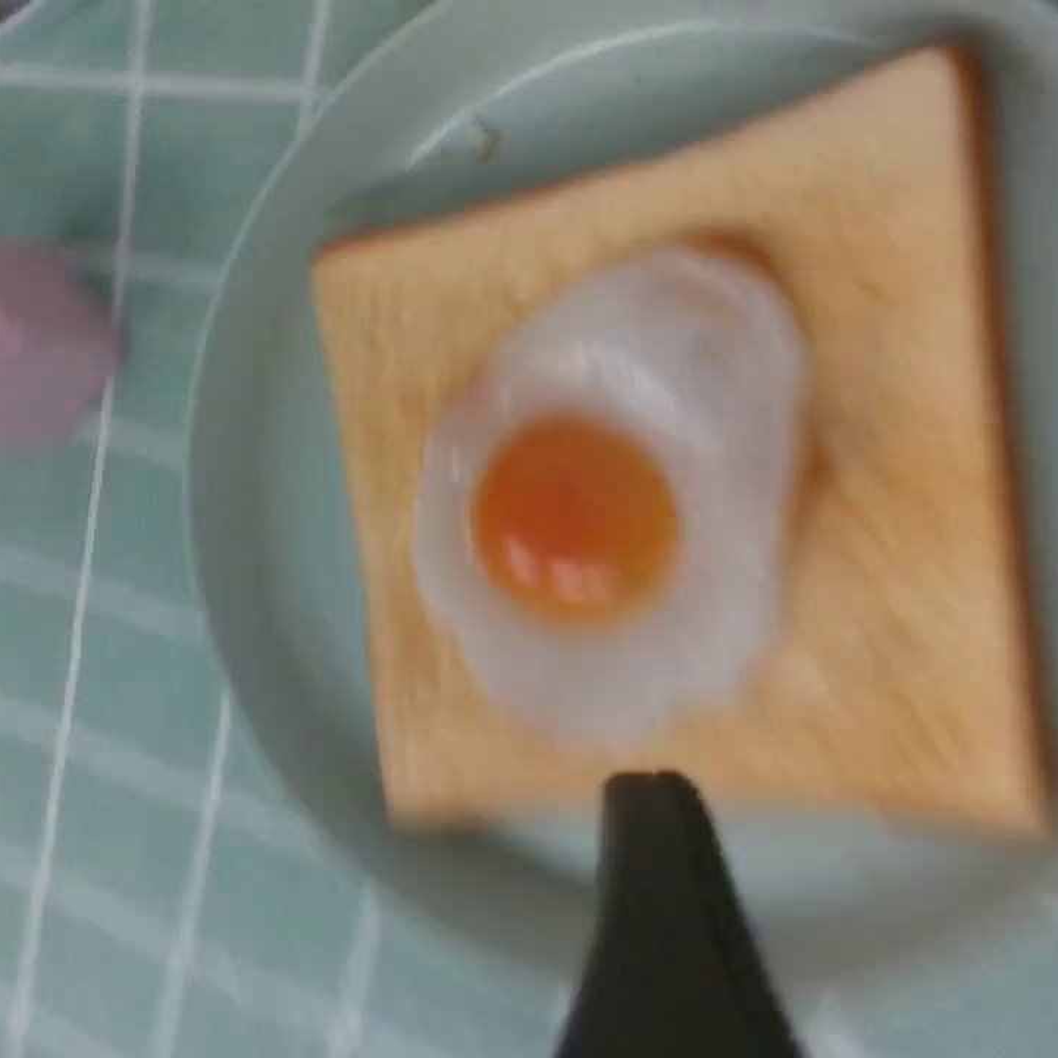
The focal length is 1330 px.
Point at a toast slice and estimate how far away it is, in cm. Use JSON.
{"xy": [882, 717], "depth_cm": 19.3}
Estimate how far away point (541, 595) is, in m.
0.216
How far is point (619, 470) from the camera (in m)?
0.205
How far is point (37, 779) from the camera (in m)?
0.325
